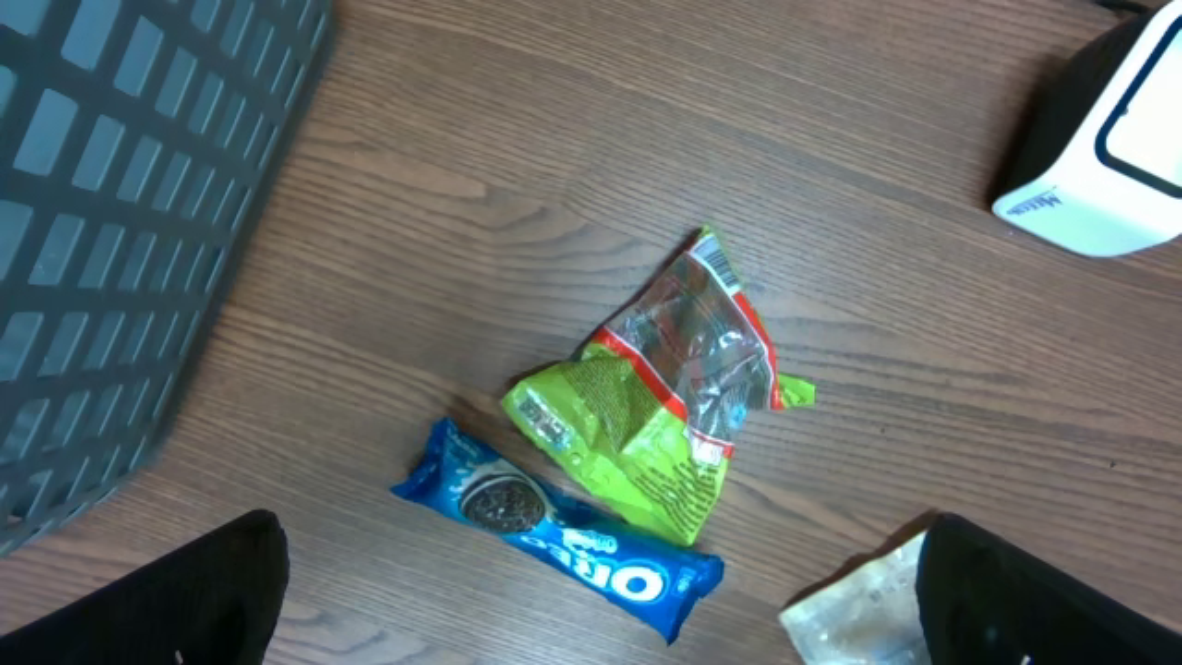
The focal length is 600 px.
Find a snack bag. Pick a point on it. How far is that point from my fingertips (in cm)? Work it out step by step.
Where the fingertips would meet: pixel (588, 547), depth ≈ 9.5 cm
Snack bag: pixel (634, 409), depth ≈ 34.2 cm
Forward = object depth − fingertip depth = 34.2 − 9.5 = 24.7 cm
Right of the fingertips ≈ 2.4 cm
Down from the fingertips ≈ 0.8 cm
Straight-line distance = √(forward² + right² + down²) = √(24.7² + 2.4² + 0.8²) = 24.8 cm
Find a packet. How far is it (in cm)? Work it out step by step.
Location: (651, 575)
Edge pixels: (425, 454), (695, 600)
Span in pixels = √((695 − 425)² + (600 − 454)²) = 307 px
Actual span ≈ 17.8 cm
Distance = focal length × actual span ÷ span in pixels = 600 × 17.8 ÷ 307 = 34.8 cm
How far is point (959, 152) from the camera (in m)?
0.392
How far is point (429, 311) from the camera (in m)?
0.372
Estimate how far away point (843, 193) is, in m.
0.388
